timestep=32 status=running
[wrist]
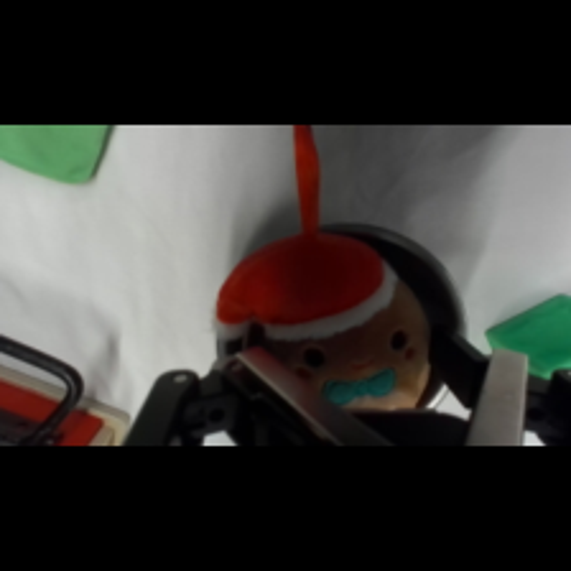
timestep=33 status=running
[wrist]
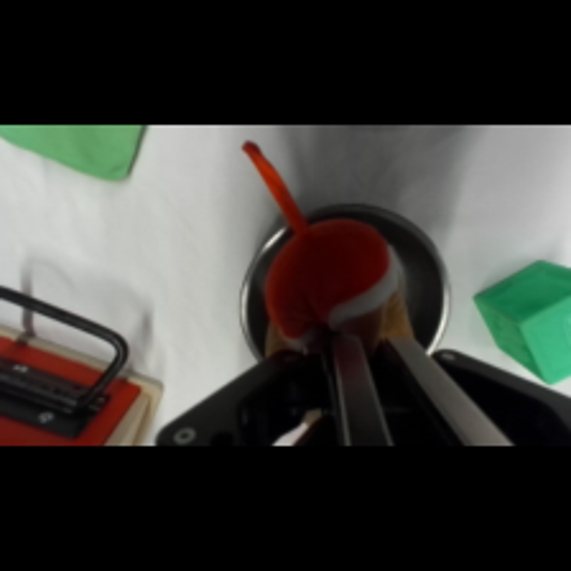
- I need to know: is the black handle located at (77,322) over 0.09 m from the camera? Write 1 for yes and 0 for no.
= 1
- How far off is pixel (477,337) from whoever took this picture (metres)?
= 0.254
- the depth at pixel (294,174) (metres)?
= 0.217
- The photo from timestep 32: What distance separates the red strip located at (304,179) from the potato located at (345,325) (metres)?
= 0.064
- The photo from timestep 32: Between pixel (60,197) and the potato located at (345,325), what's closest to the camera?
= potato located at (345,325)
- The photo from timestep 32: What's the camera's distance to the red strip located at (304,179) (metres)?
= 0.131
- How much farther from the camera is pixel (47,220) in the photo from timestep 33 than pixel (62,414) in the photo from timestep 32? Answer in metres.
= 0.051
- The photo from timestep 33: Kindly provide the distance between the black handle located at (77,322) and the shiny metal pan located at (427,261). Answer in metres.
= 0.227
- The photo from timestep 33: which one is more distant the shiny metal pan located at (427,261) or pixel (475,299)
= pixel (475,299)
